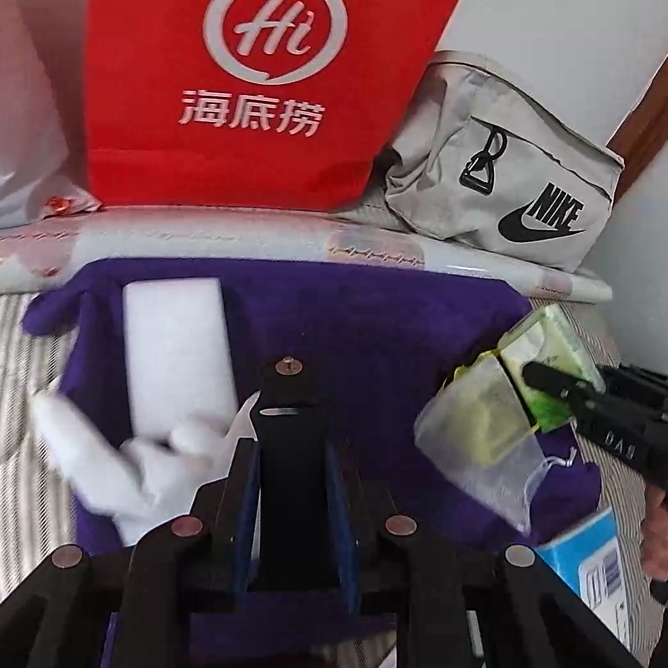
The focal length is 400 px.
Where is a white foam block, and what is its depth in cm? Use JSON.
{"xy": [175, 347], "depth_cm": 18.2}
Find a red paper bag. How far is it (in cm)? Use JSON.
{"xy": [259, 65], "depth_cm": 19.8}
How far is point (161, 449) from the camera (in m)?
0.150
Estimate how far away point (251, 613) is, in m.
0.148
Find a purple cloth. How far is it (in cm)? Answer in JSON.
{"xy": [361, 315], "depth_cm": 27.3}
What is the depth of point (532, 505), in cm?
22.2
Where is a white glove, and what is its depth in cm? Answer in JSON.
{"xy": [104, 456], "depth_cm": 13.7}
